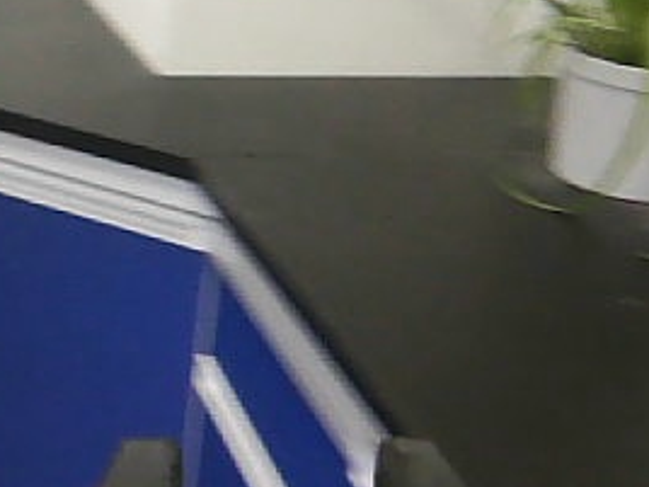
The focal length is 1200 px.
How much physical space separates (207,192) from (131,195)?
0.146 metres

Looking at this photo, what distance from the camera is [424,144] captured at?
1238mm

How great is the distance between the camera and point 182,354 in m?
1.246

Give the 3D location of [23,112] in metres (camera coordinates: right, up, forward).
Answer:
(-0.302, 0.132, 1.193)

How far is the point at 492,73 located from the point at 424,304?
2.406 feet

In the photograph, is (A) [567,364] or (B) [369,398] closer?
(B) [369,398]

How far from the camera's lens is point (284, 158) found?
114.8 centimetres

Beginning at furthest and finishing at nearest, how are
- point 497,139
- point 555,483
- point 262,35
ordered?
point 262,35 > point 497,139 > point 555,483

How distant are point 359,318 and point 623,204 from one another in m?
0.393

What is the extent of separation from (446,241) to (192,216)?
29.4 centimetres

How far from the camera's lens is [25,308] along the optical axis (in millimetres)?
1282

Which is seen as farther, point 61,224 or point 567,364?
point 61,224

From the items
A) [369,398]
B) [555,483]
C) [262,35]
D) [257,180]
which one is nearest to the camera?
[555,483]

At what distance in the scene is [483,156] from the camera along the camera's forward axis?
1215 mm

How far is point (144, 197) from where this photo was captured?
118.5cm

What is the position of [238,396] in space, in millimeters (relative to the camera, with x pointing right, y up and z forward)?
(-79, -142, 1110)

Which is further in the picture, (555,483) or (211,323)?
(211,323)

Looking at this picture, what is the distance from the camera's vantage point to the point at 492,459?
0.695 metres

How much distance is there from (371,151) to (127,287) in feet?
0.948

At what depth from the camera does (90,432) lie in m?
1.322

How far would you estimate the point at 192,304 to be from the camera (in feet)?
3.988

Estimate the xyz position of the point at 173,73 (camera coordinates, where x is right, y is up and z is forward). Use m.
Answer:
(-0.176, 0.199, 1.394)

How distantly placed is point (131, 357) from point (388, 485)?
1.179 metres
